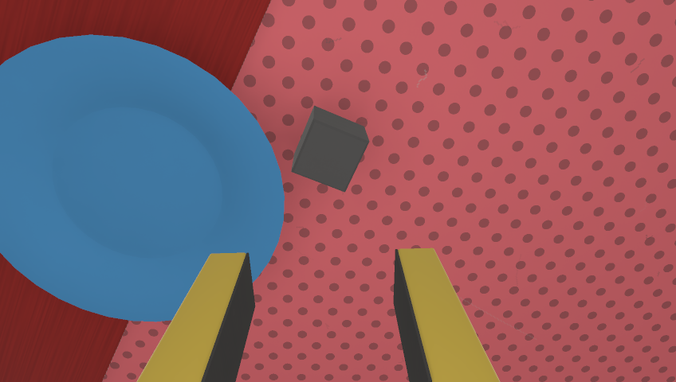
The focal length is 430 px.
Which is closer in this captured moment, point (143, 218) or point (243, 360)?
point (143, 218)

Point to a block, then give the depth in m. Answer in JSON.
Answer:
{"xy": [330, 149], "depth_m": 0.191}

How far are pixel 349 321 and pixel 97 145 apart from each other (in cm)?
17.1

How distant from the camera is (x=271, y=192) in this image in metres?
0.21

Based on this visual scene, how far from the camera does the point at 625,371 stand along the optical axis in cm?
29.2

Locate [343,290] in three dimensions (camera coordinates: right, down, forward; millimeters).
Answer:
(3, 59, 256)

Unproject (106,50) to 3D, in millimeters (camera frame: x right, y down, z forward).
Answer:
(-97, -59, 179)

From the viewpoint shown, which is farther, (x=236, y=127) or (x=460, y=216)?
(x=460, y=216)

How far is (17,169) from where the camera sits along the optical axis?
204 mm

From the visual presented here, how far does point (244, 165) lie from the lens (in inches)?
8.13

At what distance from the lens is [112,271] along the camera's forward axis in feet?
0.76

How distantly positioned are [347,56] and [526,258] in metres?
0.16

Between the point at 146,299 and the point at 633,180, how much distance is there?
0.896 feet

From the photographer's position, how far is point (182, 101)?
194mm

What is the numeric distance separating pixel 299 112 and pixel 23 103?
0.12m

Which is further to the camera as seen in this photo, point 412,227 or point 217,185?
point 412,227

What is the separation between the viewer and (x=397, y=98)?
210 millimetres

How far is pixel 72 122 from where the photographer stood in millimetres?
203

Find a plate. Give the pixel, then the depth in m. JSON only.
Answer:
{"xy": [128, 175], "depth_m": 0.215}
